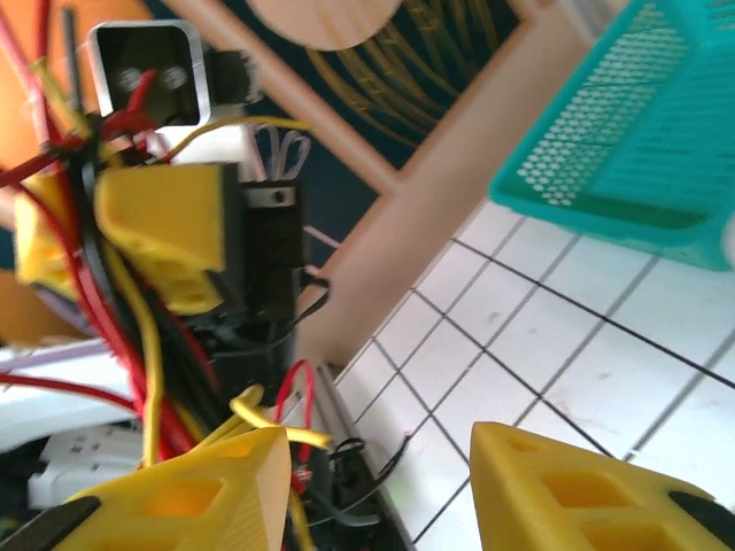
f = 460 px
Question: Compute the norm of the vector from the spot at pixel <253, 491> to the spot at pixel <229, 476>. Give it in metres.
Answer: 0.005 m.

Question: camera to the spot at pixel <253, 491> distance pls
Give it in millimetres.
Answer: 67 mm.

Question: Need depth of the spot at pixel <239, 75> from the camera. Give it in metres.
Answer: 0.203 m.

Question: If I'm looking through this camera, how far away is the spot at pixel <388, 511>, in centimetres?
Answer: 50.3 cm.

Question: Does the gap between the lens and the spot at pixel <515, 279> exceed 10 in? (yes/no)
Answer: Yes.

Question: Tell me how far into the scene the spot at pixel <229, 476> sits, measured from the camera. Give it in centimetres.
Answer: 7.0 cm.

